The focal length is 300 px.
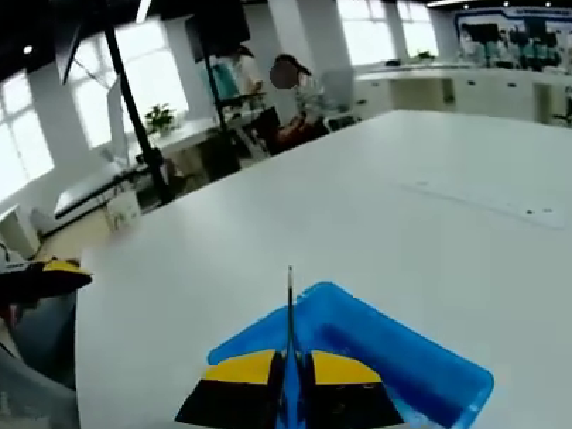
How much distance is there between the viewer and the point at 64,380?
0.537m

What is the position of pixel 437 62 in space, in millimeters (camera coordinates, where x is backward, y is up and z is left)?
(-4293, 2682, -2678)

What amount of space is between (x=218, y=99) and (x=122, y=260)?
4.826 feet

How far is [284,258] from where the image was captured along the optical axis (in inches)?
15.36

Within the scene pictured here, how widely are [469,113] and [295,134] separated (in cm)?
155.2

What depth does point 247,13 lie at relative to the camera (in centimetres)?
375.5

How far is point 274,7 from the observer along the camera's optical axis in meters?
3.480

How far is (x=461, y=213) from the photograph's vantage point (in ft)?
1.214

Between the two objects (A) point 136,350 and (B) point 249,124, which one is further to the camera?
(B) point 249,124

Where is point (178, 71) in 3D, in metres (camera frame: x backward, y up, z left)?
(-3.692, 2.031, 1.531)

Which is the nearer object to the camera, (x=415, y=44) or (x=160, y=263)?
(x=160, y=263)

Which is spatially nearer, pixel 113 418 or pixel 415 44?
pixel 113 418

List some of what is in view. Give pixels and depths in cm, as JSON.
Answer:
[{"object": "blue container", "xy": [413, 364], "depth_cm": 18.1}]

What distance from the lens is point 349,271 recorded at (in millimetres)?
336

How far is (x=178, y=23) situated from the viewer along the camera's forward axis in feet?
11.361

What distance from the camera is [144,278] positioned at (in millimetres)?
421

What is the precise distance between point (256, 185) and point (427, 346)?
21.67 inches

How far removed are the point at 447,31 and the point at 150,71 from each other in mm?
6089
